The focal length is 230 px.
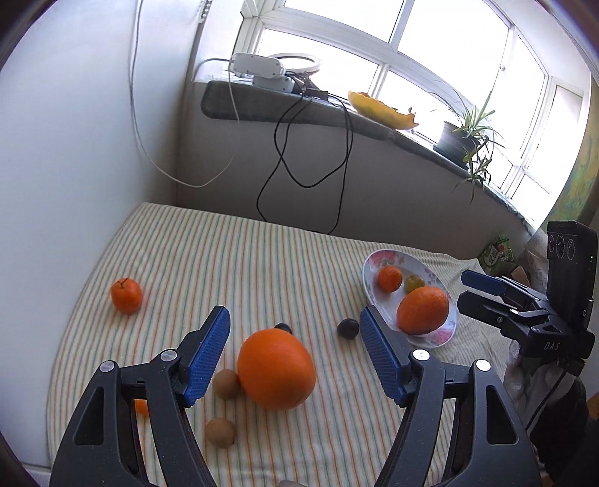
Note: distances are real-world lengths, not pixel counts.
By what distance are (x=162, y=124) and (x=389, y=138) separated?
0.485m

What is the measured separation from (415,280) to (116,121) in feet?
1.566

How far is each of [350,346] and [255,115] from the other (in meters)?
0.445

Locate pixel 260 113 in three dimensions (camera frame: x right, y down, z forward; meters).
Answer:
(-0.071, -0.277, 0.410)

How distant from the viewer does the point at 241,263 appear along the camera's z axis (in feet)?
0.959

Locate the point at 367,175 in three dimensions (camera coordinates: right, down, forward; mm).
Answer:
(178, -182, 530)

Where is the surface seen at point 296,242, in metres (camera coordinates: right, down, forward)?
(0.003, -0.010, 0.352)

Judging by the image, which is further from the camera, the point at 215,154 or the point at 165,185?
the point at 215,154

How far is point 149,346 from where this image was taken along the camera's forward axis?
0.178 metres

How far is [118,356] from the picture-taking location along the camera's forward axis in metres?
0.154

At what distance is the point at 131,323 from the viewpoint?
187 millimetres

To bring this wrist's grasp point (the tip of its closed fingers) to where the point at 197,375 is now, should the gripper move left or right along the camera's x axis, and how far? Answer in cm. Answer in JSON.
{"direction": "left", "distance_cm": 3.6}

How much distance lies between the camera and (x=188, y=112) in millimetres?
390

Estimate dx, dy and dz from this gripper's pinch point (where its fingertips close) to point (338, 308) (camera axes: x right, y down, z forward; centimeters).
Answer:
(5.6, 4.1, 15.4)

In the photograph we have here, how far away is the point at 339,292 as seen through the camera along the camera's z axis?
30.4cm

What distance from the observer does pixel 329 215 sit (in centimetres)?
60.1

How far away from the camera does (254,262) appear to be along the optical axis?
0.988 feet

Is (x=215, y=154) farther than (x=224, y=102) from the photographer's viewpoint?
Yes

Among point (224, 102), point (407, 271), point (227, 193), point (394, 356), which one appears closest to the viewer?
point (394, 356)

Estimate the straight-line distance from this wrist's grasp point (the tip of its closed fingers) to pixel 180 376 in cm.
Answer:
7.7

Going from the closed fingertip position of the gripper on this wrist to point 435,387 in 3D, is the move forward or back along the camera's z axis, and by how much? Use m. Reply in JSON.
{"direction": "back", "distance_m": 0.077}

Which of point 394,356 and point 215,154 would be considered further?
point 215,154

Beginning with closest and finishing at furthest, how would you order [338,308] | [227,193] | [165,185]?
[338,308]
[165,185]
[227,193]

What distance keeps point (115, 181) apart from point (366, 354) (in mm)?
390

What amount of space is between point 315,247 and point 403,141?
0.365 meters

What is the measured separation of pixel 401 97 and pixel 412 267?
119.9 centimetres

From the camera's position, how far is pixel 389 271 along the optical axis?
12.05 inches
